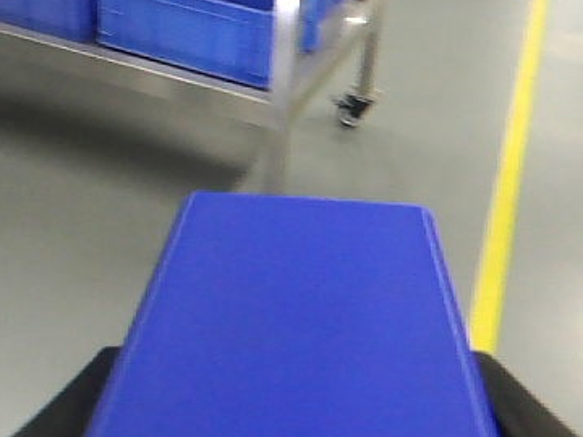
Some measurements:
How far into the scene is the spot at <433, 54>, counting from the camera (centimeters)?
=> 279.1cm
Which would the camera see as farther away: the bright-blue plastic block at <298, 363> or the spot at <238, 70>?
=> the spot at <238, 70>
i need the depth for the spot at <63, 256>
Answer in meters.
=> 1.718m
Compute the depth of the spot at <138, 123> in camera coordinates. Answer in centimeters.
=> 221.5cm
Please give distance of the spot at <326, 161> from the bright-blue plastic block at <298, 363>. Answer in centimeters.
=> 204.9cm
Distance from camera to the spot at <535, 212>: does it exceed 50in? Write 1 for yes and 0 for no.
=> 1
